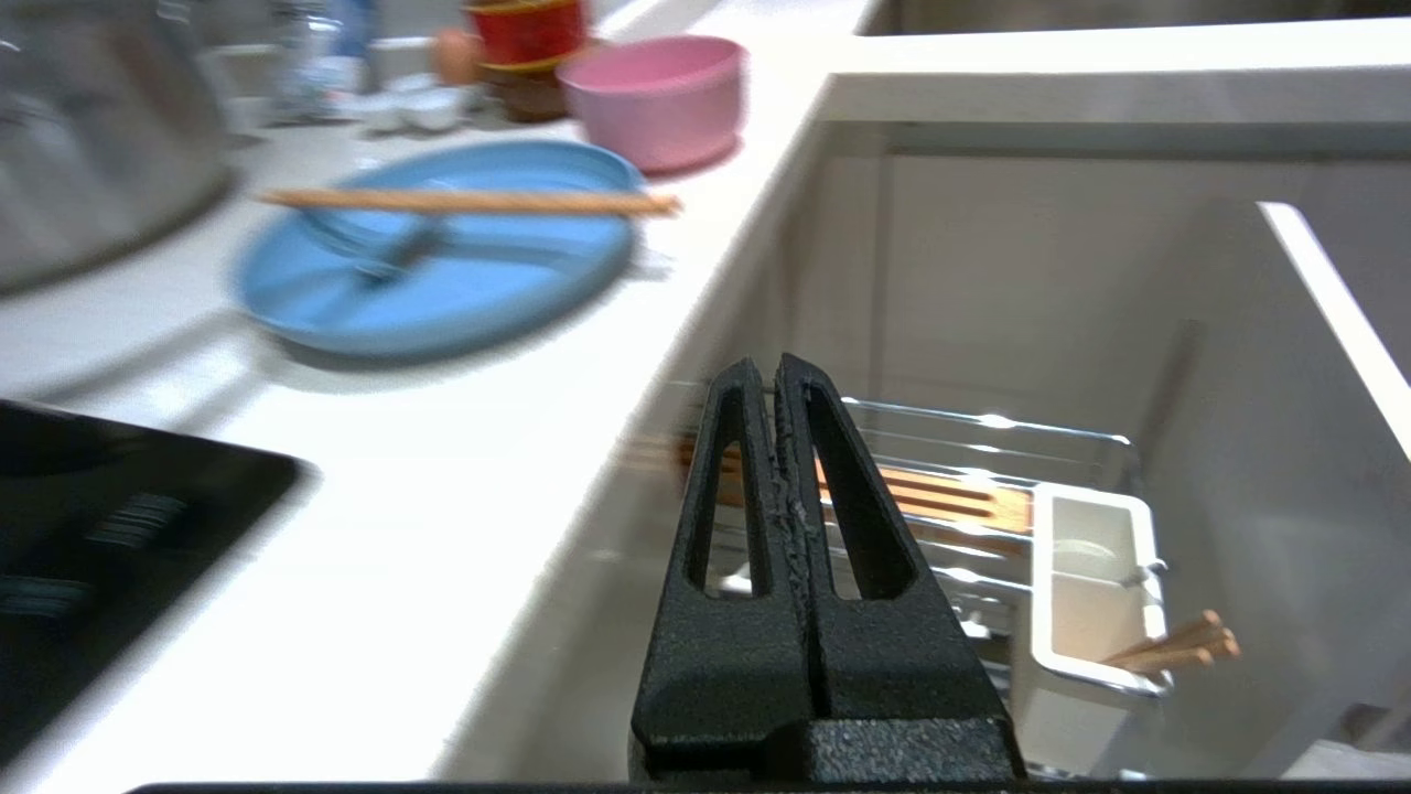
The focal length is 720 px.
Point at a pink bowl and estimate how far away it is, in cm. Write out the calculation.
Pixel: (654, 89)
Opposite edges: (580, 119), (741, 90)
Span in pixels = √((741 − 580)² + (119 − 90)²) = 164 px
Actual span ≈ 9.5 cm
Depth = focal length × actual span / span in pixels = 720 × 9.5 / 164 = 41.7 cm
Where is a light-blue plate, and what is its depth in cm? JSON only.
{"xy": [507, 268], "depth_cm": 33.6}
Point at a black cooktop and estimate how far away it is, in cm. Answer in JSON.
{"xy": [129, 500], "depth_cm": 24.0}
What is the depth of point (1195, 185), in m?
0.539
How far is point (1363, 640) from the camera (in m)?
0.328
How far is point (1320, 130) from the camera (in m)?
0.492
